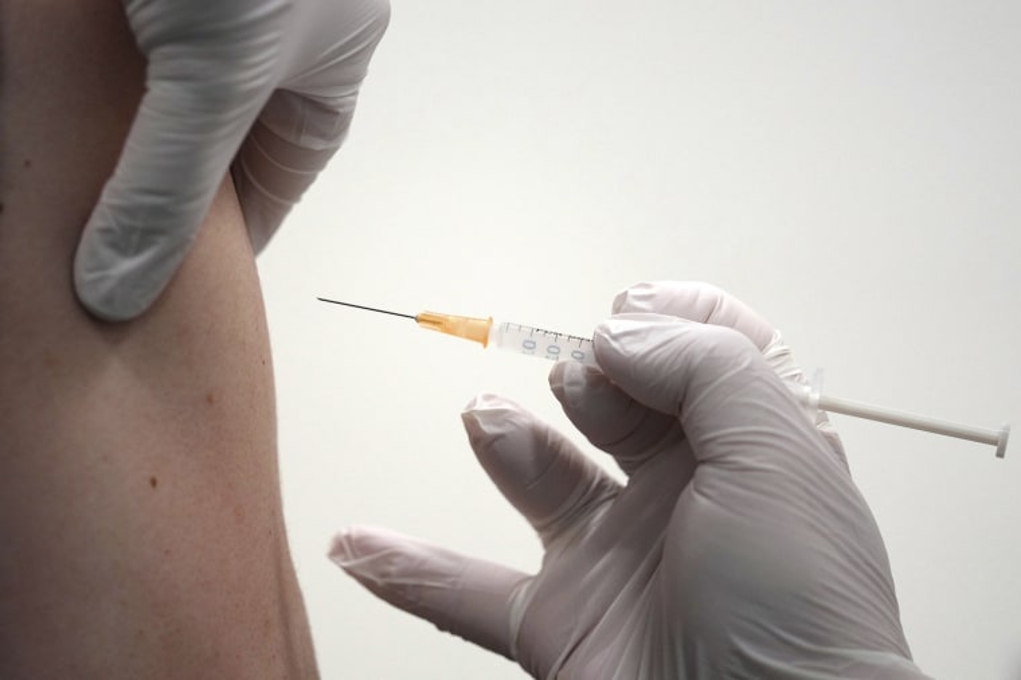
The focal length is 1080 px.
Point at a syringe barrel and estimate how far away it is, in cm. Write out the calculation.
Pixel: (540, 343)
Opposite edges: (489, 332), (593, 354)
Span in pixels = sqrt((593 - 489)**2 + (354 - 332)**2) = 106 px
Physical span ~ 2.6 cm
Depth = focal length * physical span / span in pixels = 1080 * 2.6 / 106 = 26.5 cm
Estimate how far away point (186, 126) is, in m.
0.195
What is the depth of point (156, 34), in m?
0.192
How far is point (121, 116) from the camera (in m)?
0.199
